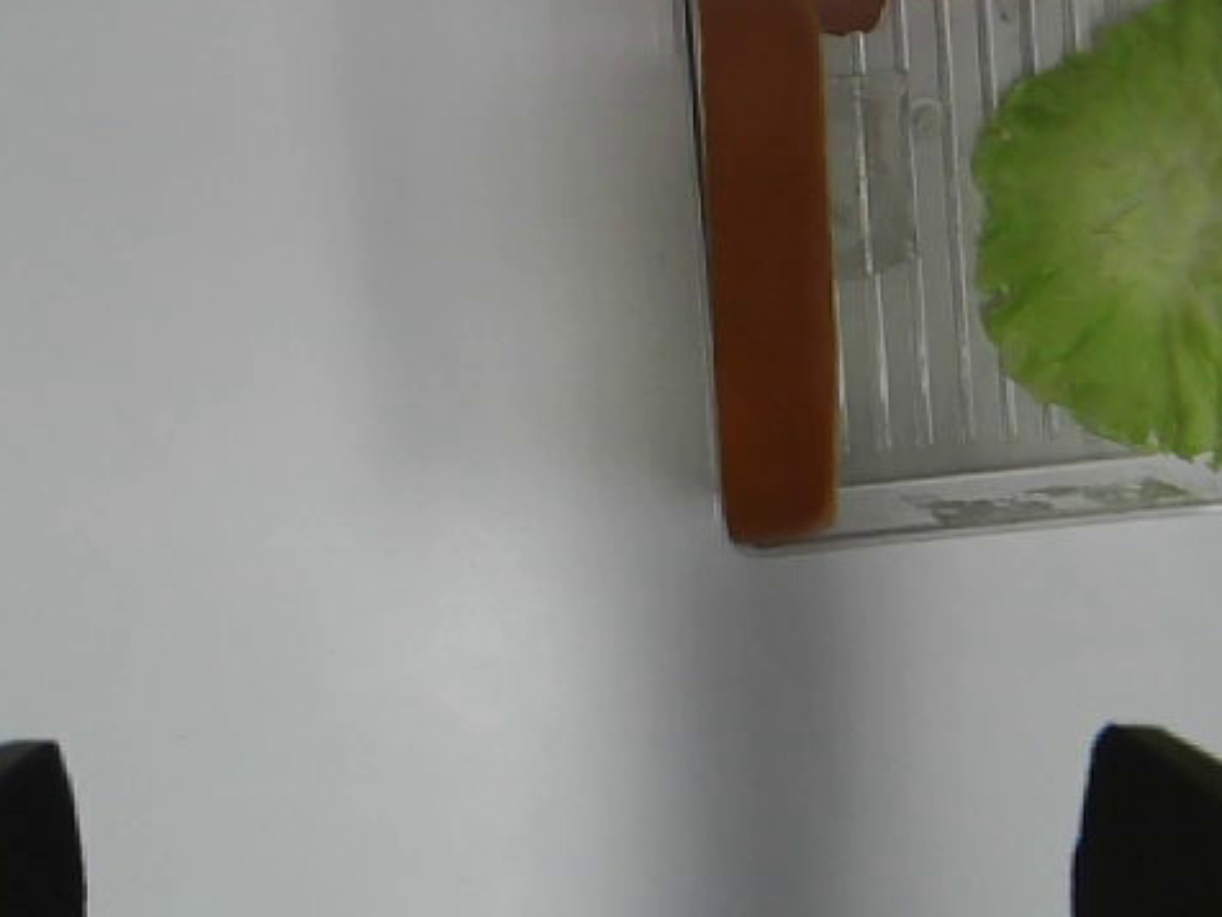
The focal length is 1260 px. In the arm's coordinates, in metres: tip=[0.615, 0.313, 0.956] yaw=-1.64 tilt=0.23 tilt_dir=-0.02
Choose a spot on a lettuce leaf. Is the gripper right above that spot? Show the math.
Lettuce leaf: pixel (1184, 181)
Going straight down, the gripper lands at: (572, 501)
Error right in the picture ≈ 0.149 m
Error up in the picture ≈ 0.084 m
Picture right, in the arm's axes = (cos(yaw), sin(yaw)) = (cos(-1.64), sin(-1.64)) = (-0.069, -0.998)
Picture up, in the arm's axes = (-sin(yaw), cos(yaw)) = (0.998, -0.069)
Move = error right · picture right + error up · picture up = 0.149 · (-0.069, -0.998) + 0.084 · (0.998, -0.069) = (0.074, -0.154) m
Goal = tip + move = (0.615, 0.313) + (0.074, -0.154) = (0.689, 0.159) m
Length of the move = √(0.074² + (-0.154)²) = 0.171 m
Lined up (within 0.02 m)? 0.171 ≥ 0.02, so no
